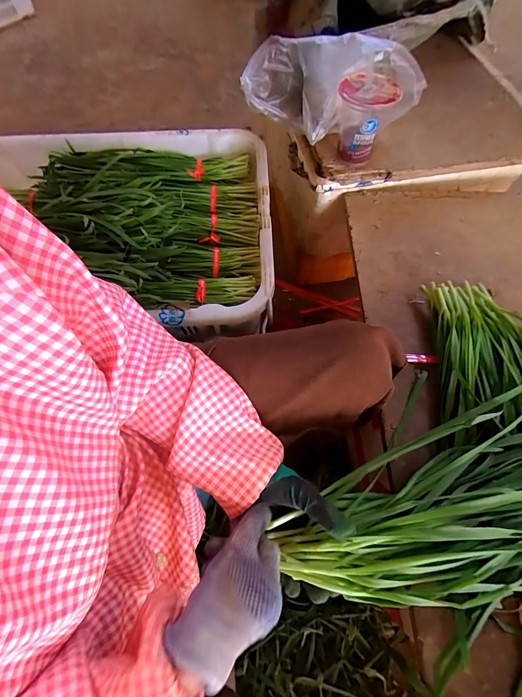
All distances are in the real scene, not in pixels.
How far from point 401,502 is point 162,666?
25.6 centimetres

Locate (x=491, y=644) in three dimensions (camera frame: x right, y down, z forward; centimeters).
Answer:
(24.4, 31.2, 31.5)

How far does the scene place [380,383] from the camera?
0.353m

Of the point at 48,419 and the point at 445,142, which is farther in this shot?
the point at 445,142

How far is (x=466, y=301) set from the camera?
450mm

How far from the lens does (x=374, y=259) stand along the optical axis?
20.12 inches

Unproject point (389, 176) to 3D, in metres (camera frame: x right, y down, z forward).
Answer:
(0.223, -0.297, 0.514)

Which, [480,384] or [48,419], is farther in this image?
[480,384]

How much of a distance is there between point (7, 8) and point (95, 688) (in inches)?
97.17

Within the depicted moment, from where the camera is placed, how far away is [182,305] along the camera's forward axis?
1.547 feet

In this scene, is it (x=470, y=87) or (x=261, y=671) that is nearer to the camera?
(x=261, y=671)

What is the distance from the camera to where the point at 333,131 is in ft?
1.815

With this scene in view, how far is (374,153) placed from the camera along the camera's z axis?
504 millimetres

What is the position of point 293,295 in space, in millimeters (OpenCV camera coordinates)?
(100, -162, 914)

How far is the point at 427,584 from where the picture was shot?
0.298 meters

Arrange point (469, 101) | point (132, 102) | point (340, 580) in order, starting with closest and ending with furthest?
point (340, 580), point (469, 101), point (132, 102)

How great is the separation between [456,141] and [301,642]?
3.169 ft

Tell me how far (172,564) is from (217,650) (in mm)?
147

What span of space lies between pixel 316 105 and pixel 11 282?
0.572 m

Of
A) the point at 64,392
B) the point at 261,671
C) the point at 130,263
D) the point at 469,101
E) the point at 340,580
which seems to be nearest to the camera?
the point at 64,392

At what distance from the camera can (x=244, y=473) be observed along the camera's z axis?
31.4cm

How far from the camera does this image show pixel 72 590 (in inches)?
8.36

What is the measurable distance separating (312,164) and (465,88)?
0.389 metres
